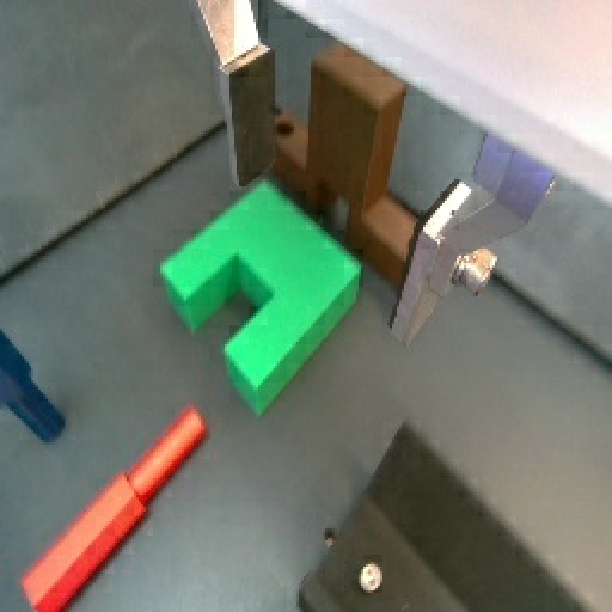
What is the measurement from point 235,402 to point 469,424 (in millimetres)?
154

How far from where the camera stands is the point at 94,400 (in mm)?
244

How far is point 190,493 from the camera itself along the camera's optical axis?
0.22m

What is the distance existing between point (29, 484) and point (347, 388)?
0.652 ft

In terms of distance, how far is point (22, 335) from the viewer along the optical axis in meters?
0.27

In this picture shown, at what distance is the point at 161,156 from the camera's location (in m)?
0.34

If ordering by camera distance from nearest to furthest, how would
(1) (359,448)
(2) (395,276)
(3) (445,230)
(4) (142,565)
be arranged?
1. (3) (445,230)
2. (4) (142,565)
3. (1) (359,448)
4. (2) (395,276)

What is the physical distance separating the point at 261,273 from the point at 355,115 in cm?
10.1

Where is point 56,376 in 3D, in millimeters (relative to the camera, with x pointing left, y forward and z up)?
(164, 251, -35)

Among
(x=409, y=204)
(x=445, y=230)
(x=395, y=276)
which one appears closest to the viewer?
(x=445, y=230)

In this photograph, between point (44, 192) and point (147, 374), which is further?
point (44, 192)

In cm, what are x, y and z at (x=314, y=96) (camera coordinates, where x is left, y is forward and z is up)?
(-1.1, 26.9, 11.5)

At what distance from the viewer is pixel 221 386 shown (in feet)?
0.83

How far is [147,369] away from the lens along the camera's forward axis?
25.6cm

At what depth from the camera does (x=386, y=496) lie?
21.0 cm

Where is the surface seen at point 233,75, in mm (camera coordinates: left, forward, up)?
(25, 143, 67)

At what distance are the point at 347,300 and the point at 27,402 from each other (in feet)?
0.66

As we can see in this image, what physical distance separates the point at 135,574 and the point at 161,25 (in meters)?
0.33

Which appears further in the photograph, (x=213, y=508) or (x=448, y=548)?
(x=213, y=508)

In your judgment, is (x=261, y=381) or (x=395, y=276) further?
(x=395, y=276)

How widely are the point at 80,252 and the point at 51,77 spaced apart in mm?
103

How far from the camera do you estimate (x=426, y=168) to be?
320mm

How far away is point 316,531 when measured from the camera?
212 mm
